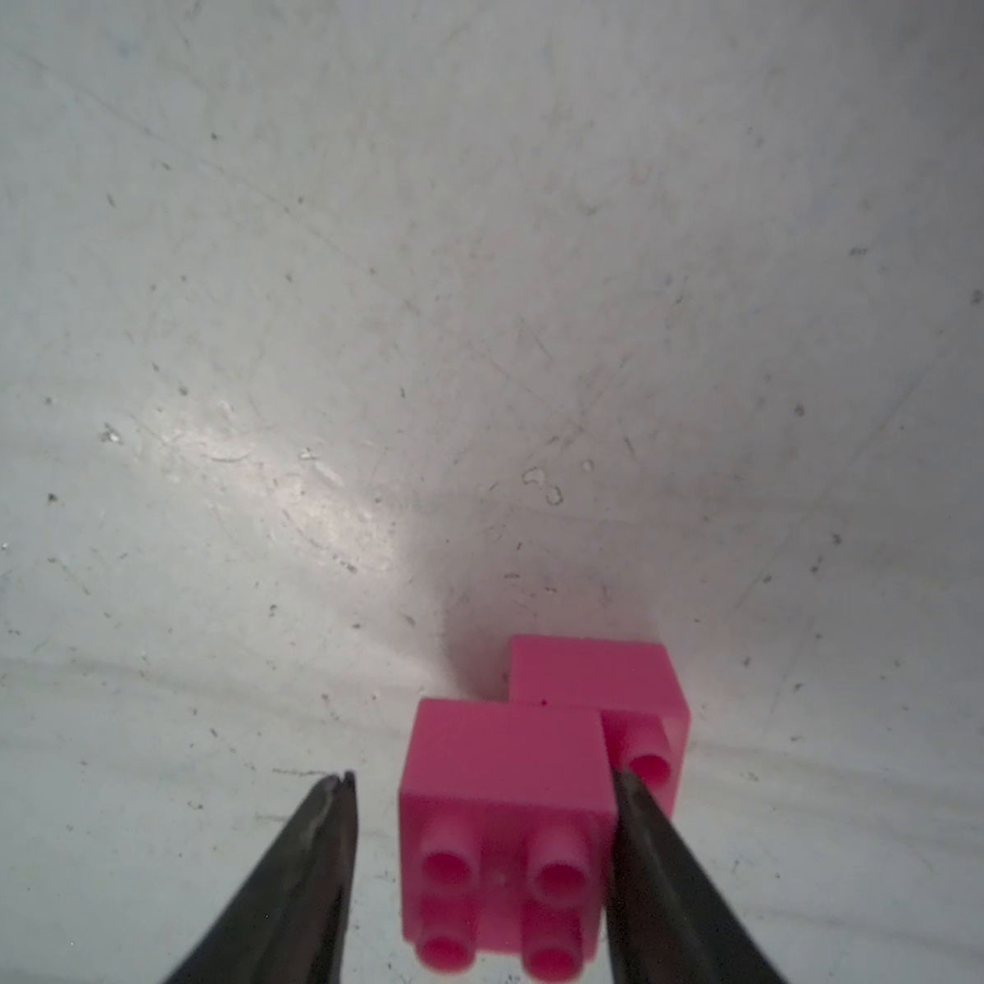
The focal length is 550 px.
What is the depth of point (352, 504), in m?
0.106
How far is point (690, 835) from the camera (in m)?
0.128
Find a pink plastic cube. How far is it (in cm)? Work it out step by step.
Pixel: (507, 790)
Opposite edges: (400, 832), (609, 848)
Span in the image = sqrt((609 - 400)^2 + (848 - 832)^2) = 210 px
Physical span ≈ 3.0 cm
Distance = focal length * physical span / span in the image = 550 * 3.0 / 210 = 7.9 cm
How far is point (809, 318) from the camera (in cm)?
9.0
